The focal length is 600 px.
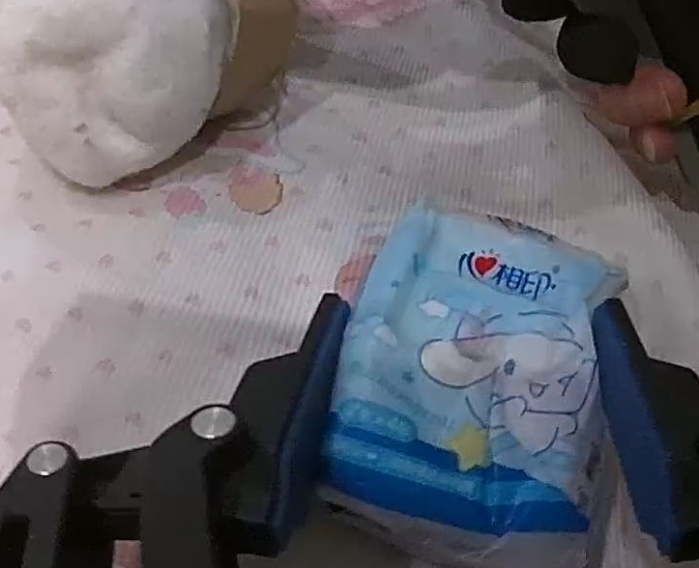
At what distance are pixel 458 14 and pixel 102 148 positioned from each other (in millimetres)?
126

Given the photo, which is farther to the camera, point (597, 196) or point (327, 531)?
point (597, 196)

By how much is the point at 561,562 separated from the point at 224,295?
8.7 centimetres

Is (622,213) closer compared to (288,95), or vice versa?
(622,213)

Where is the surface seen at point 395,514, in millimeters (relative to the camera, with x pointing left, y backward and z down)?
(-6, -93, 38)

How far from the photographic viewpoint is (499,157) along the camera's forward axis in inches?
6.37

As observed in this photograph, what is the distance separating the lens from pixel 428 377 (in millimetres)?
104

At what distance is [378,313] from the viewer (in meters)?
0.111

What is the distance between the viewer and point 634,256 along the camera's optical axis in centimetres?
13.2

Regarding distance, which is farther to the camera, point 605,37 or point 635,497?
point 605,37

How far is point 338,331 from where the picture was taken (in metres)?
0.111

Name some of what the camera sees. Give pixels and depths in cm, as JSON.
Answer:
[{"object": "blue tissue pack", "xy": [476, 390], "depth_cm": 10.2}, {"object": "white wad", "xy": [113, 47], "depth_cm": 11.4}, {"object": "cardboard tube", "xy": [253, 23], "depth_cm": 12.9}]

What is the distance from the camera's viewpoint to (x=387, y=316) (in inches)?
4.36

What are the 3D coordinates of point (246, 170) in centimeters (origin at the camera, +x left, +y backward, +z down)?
(2.7, -15.2, -2.9)

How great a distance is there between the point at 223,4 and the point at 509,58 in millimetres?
97

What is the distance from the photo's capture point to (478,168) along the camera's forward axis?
0.161 meters

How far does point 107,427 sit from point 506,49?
0.159 m

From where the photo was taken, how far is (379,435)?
9.7 centimetres
